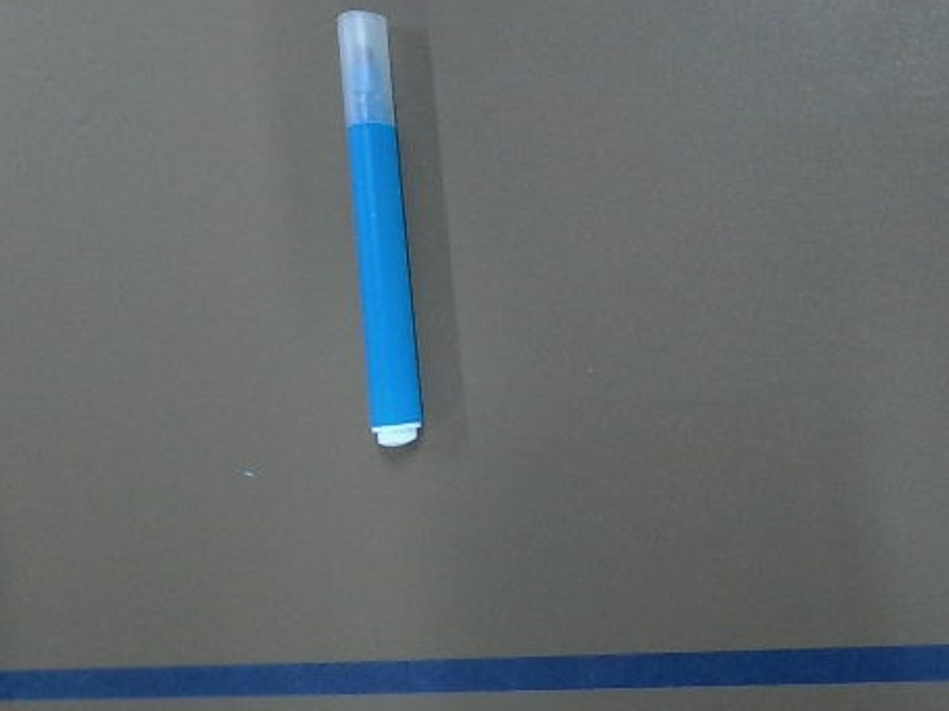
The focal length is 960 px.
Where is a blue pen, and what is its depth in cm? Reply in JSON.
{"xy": [363, 44], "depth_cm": 30.0}
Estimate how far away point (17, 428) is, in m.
0.33
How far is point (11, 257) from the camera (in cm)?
33.0
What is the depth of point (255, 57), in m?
0.32
